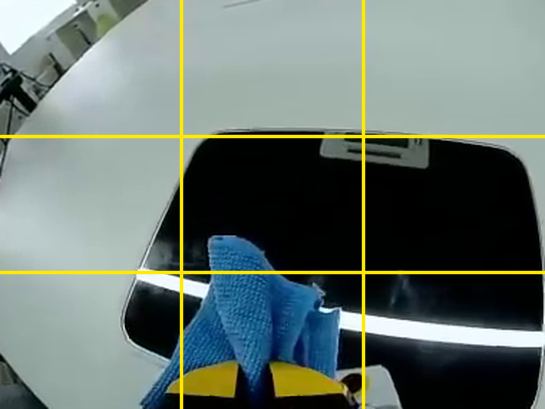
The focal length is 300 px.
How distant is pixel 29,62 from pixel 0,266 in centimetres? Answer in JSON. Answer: {"result_cm": 511.6}
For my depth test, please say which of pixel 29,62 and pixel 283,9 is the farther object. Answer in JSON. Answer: {"result": "pixel 29,62"}
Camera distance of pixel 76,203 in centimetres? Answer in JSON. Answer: {"result_cm": 24.0}
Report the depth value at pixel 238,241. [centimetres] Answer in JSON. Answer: {"result_cm": 12.4}
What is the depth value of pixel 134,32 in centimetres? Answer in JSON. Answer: {"result_cm": 53.1}
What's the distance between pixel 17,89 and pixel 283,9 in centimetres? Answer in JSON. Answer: {"result_cm": 79.3}
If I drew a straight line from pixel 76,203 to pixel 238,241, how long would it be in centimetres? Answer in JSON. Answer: {"result_cm": 20.5}
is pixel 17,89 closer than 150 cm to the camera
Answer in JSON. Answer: {"result": true}
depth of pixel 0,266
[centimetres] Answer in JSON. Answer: {"result_cm": 23.2}
